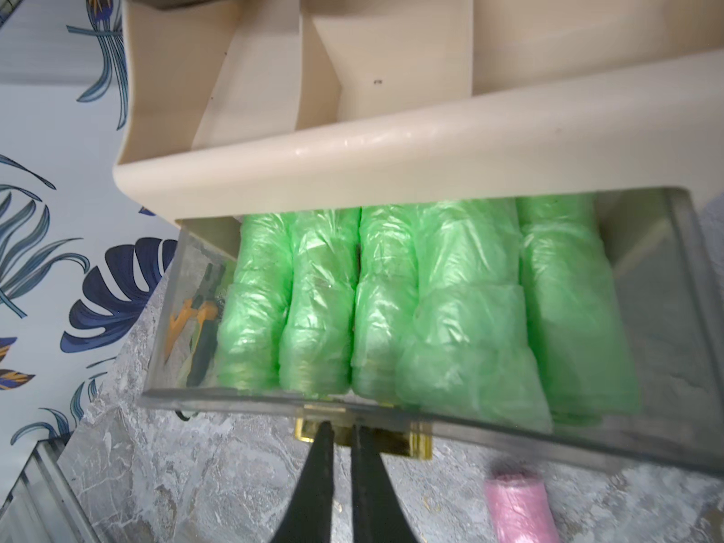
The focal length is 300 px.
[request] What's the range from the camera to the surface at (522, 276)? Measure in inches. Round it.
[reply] Approximately 4in.
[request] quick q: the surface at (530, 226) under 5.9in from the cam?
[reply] Yes.
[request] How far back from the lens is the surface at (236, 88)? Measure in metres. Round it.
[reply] Approximately 0.13m.
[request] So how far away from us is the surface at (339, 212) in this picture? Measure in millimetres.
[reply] Approximately 127mm.
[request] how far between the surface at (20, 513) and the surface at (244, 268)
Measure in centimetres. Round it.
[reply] Approximately 59cm.
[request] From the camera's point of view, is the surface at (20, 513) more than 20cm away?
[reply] Yes.
